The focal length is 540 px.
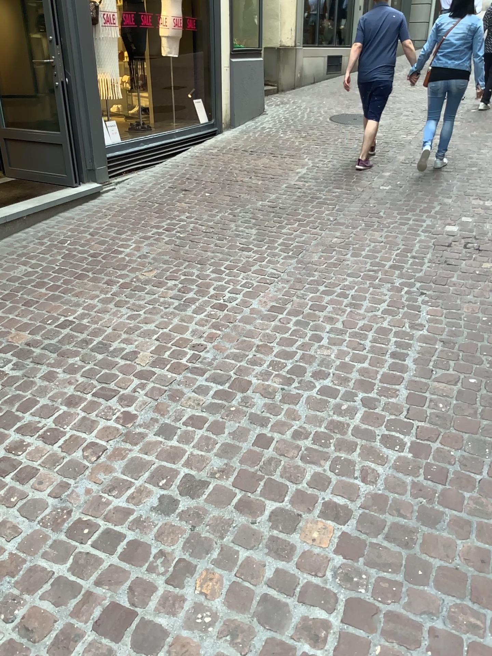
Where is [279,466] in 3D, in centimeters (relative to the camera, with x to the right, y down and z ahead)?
(13, 57, 212)

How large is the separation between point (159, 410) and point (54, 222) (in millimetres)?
2692

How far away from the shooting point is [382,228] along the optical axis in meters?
4.29

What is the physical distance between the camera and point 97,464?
7.09 ft

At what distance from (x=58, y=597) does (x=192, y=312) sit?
180cm

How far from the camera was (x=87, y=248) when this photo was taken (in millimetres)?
4066

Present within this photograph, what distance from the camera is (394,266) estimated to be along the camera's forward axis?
3.68m

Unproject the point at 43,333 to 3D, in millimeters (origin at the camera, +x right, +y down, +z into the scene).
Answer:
(-1124, 69, 3039)

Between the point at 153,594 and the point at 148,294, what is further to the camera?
the point at 148,294

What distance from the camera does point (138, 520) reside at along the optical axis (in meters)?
1.91

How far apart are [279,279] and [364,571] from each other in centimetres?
214

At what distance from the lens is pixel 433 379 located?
2.56 metres

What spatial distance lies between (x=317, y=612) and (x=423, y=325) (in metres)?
1.80

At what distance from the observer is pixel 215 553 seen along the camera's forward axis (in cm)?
177

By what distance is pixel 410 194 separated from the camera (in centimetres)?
493

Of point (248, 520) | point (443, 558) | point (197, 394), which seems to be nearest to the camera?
point (443, 558)

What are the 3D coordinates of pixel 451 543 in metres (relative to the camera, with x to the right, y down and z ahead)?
(0.67, 0.72, 1.77)

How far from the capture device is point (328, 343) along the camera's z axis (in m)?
2.87

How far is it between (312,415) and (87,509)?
3.27 feet

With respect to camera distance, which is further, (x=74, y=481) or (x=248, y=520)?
(x=74, y=481)

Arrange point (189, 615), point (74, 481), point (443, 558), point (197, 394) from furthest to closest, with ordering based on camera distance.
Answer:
point (197, 394) → point (74, 481) → point (443, 558) → point (189, 615)

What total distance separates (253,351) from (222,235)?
1640 millimetres
